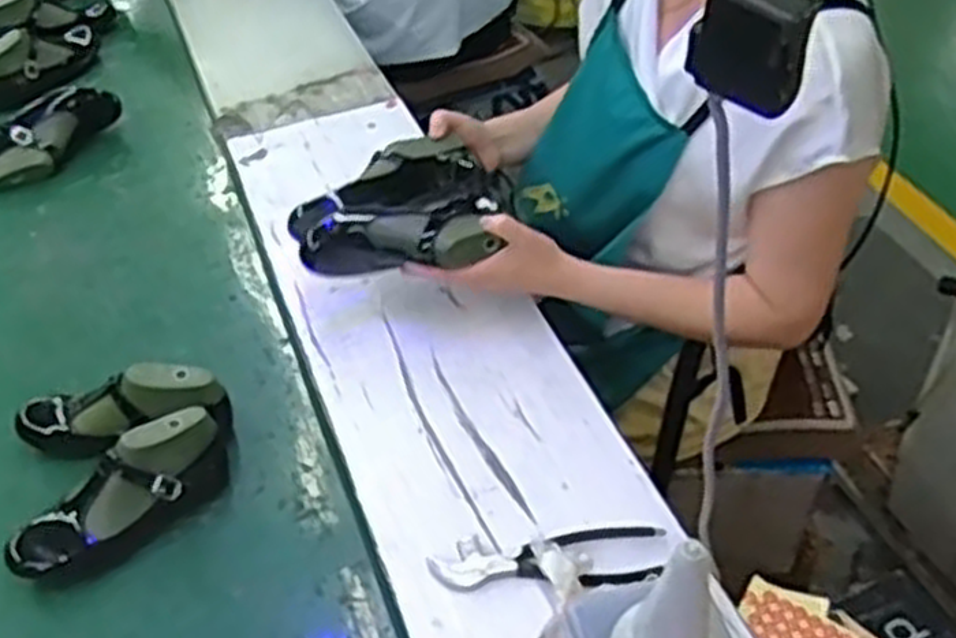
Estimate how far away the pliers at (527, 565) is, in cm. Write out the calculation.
Edges: (441, 582), (661, 565)
True size across the line of sight ≈ 18.2 cm
Apparent size = √((661 − 441)² + (582 − 565)²) = 221 px
Focal length ≈ 1040 px
Depth = focal length × true size / apparent size = 1040 × 18.2 / 221 = 85.6 cm
